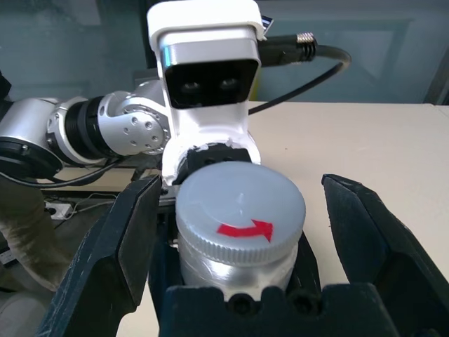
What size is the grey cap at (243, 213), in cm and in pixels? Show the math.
Real size ≈ 5.1 cm
Opposite edges: (176, 213), (304, 213)
Apparent size = 304 − 176 = 128 px
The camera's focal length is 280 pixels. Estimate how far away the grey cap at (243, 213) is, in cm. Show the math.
Distance from the camera = focal length × real size ÷ apparent size = 280 × 5.1 ÷ 128 = 11.2 cm
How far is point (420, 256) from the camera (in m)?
0.073
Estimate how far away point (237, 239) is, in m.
0.099
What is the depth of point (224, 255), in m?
0.098
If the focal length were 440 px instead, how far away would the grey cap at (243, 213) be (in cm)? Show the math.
Distance from the camera = focal length × real size ÷ apparent size = 440 × 5.1 ÷ 128 = 17.5 cm
